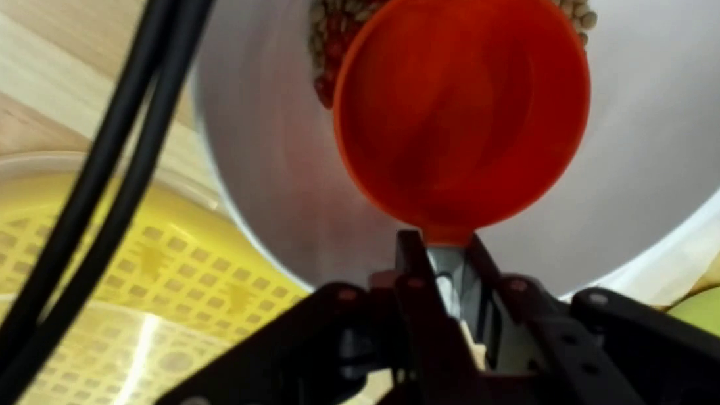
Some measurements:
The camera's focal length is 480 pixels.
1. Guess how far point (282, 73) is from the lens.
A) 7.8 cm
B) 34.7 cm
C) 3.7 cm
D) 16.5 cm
D)
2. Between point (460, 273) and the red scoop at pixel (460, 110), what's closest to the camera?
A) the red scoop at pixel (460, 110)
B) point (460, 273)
B)
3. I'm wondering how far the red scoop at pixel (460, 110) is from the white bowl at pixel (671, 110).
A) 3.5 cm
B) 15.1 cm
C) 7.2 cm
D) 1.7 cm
C)
